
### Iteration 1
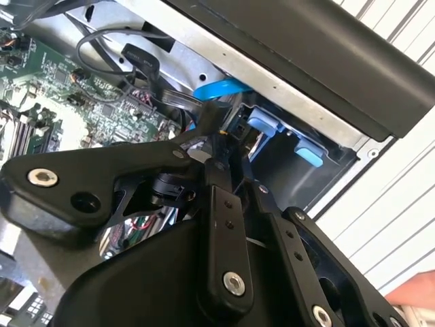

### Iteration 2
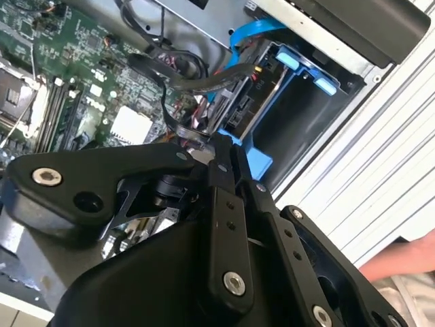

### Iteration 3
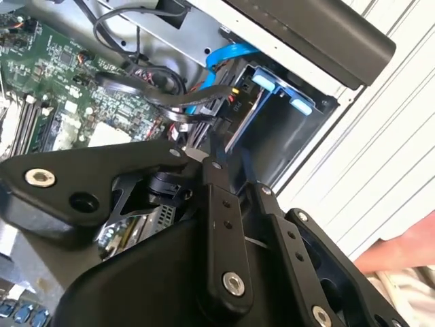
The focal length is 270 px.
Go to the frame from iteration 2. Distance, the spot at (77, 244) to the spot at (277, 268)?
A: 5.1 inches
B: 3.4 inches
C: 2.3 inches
C: 2.3 inches
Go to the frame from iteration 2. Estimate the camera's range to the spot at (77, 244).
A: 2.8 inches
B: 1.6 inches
A: 2.8 inches
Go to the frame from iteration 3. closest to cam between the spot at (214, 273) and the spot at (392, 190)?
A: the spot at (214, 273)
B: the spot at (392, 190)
A: the spot at (214, 273)
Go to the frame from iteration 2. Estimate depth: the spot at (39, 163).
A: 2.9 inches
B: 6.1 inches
A: 2.9 inches
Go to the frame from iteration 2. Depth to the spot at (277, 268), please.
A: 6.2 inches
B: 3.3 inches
B: 3.3 inches
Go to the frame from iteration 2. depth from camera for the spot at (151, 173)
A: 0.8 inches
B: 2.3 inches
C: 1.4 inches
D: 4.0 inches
D: 4.0 inches
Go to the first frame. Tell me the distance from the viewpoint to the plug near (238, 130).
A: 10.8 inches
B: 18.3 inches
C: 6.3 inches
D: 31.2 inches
C: 6.3 inches
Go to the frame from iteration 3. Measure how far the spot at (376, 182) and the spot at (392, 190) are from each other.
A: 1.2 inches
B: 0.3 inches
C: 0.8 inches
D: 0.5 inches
A: 1.2 inches
